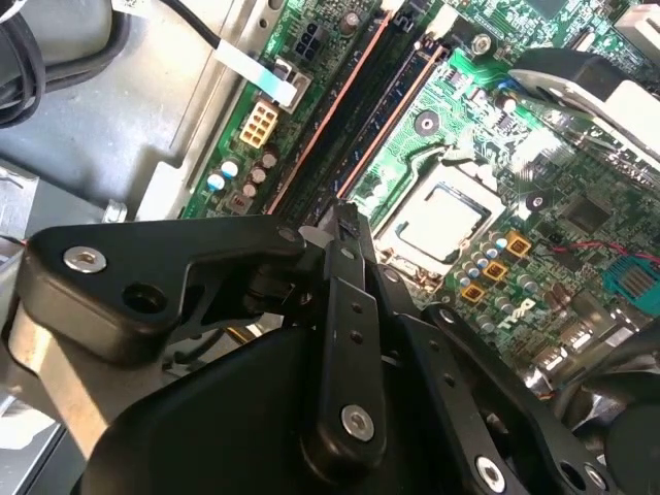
### How far does the camera sit from the point at (50, 106)?
Roughly 0.203 metres

### How do the point at (26, 34) and the point at (426, 333) compare, which is closer to the camera?
The point at (426, 333)

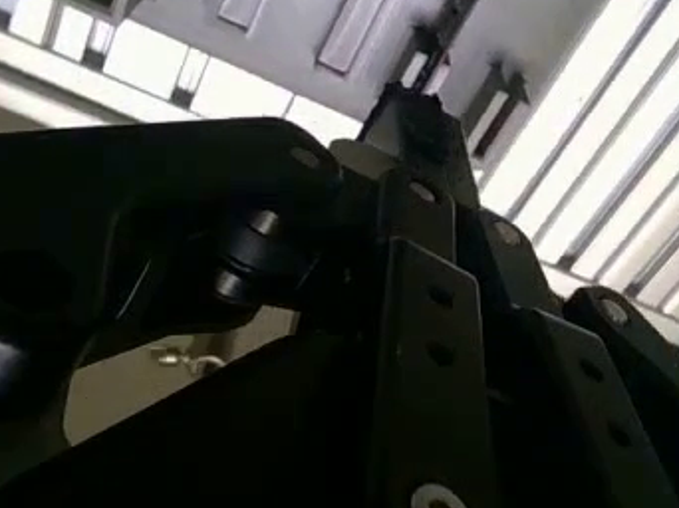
### How far does the camera sit from the point at (491, 126)?
Roughly 0.311 metres

### How do the point at (539, 124) and the point at (302, 372) compare, which is closer to the camera?
The point at (302, 372)

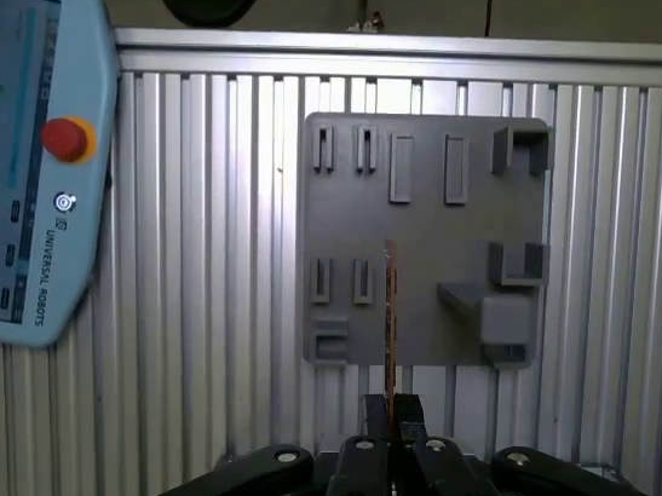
### How far does the camera sit from the point at (232, 326)?
Roughly 0.426 metres

### How do the point at (523, 342) and the point at (274, 166) compare, which is closer to the camera?
The point at (523, 342)

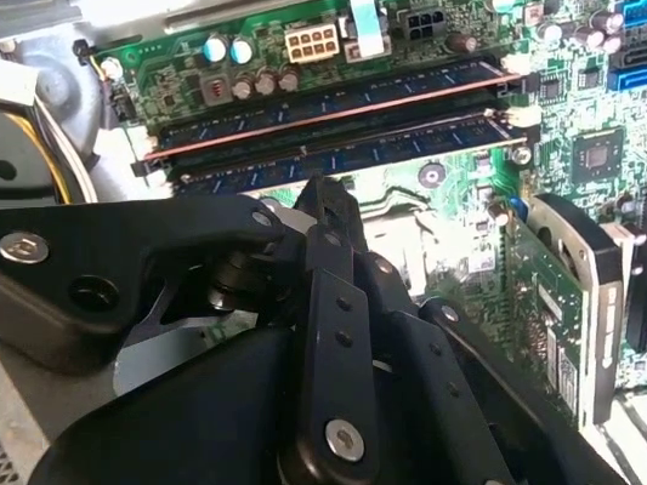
### How far does the camera sit from the point at (15, 34)?
Roughly 0.135 metres

### How do the point at (262, 275) and the point at (50, 178) compare, which is closer to the camera?
The point at (262, 275)

